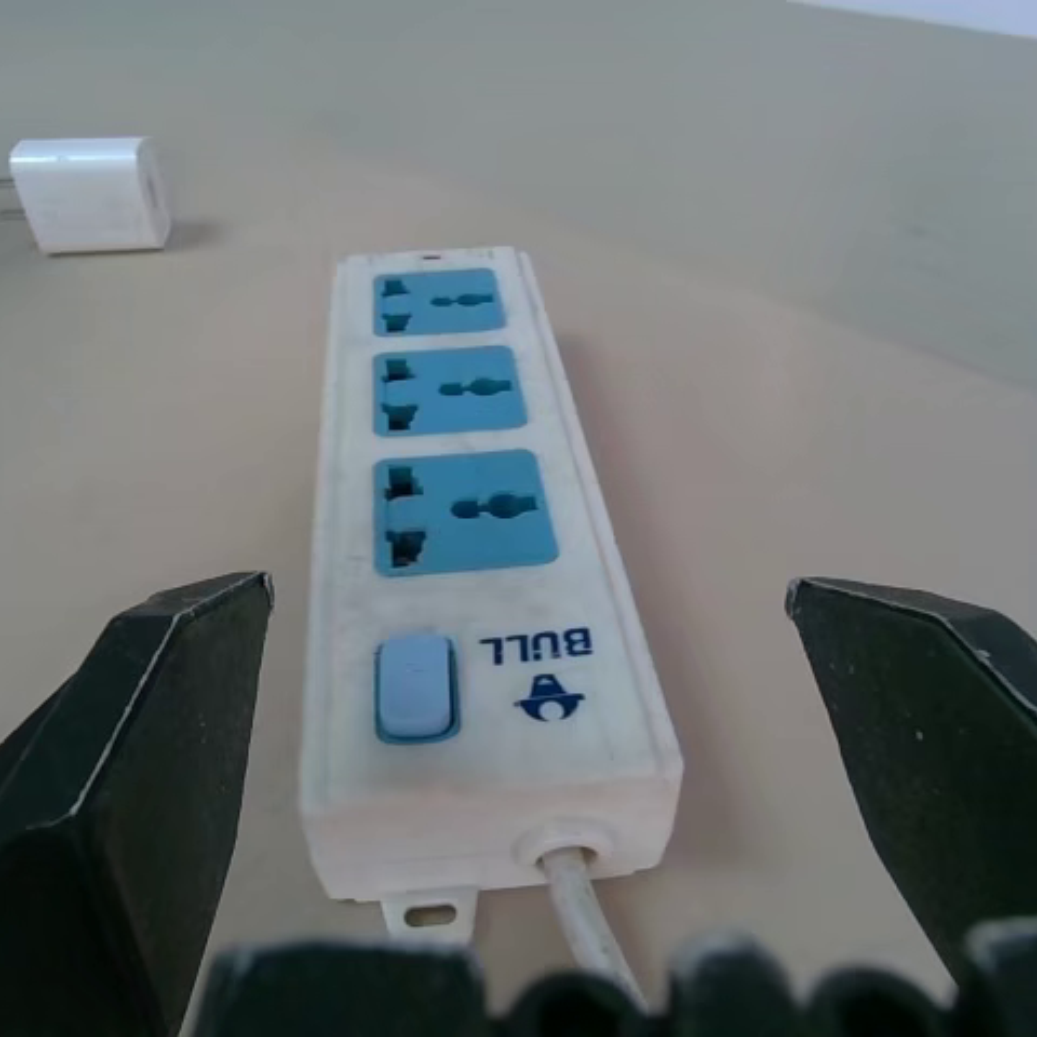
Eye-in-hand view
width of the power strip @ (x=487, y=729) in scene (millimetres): 53
